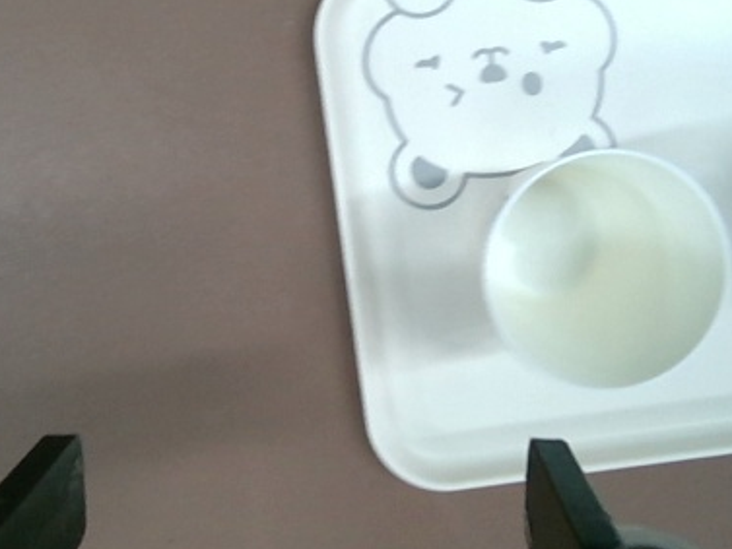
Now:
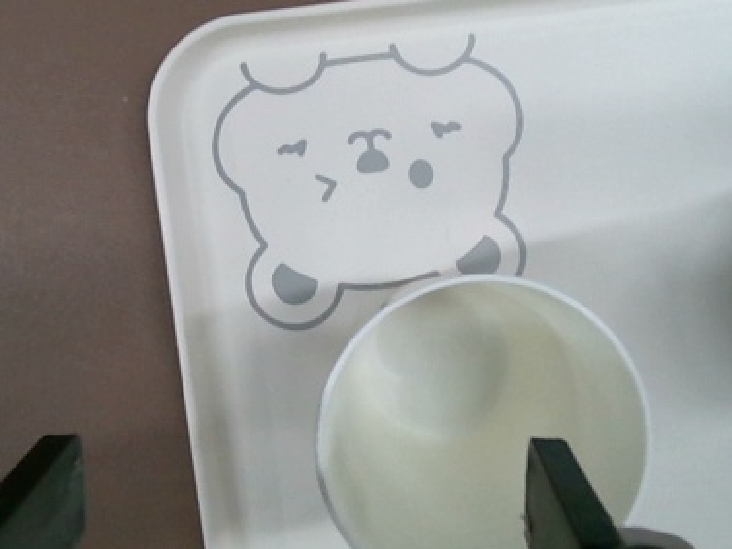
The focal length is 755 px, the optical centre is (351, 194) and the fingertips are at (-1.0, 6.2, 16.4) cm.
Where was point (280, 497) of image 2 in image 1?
[414, 341]
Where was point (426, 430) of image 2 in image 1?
[534, 289]
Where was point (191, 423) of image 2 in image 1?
[348, 281]
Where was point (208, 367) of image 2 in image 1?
[361, 239]
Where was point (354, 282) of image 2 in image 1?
[477, 171]
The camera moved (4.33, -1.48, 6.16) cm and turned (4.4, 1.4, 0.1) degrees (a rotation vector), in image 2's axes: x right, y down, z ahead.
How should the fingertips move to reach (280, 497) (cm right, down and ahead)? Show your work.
In image 1: (414, 341)
Lens distortion: small
With the camera's turn undone = (414, 341) rotated by (-4.4, -1.4, -0.1) degrees = (397, 402)
Shift in x = 397 - 280 = 117 px
Pixels from centre = 397 - 351 = 46 px
Depth = (focal length * move right - pixels from centre * move ahead) / shift = (755 * 4.33 - 46 * 6.16) / 117 = (3269.15 - 283.36) / 117 = 2985.79 / 117 = 25.5 cm
Right of the camera = (x - centre x) * depth / focal length = (280 - 351) * 25.5 / 755 = -2.4 cm
Down from the camera = (y - centre y) * depth / focal length = (497 - 194) * 25.5 / 755 = 10.2 cm
Offset = (right, down, depth) - fingertips = (-2.4, 10.2, 25.5) - (-1.0, 6.2, 16.4) = (-1.4, 4.0, 9.1) cm
If I closed now, would that point be between the fingertips? no
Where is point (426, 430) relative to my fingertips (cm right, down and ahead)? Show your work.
In image 1: (534, 289)
Lens distortion: small
With the camera's turn undone = (534, 289) rotated by (-4.4, -1.4, -0.1) degrees = (517, 348)
Shift in x = 517 - 426 = 91 px
Pixels from centre = 517 - 351 = 166 px
Depth = (focal length * move right - pixels from centre * move ahead) / shift = (755 * 4.33 - 166 * 6.16) / 91 = (3269.15 - 1022.56) / 91 = 2246.59 / 91 = 24.7 cm
Right of the camera = (x - centre x) * depth / focal length = (426 - 351) * 24.7 / 755 = 2.5 cm
Down from the camera = (y - centre y) * depth / focal length = (430 - 194) * 24.7 / 755 = 7.7 cm
Offset = (right, down, depth) - fingertips = (2.5, 7.7, 24.7) - (-1.0, 6.2, 16.4) = (3.5, 1.5, 8.3) cm
If I closed now, would that point be between the fingertips? no
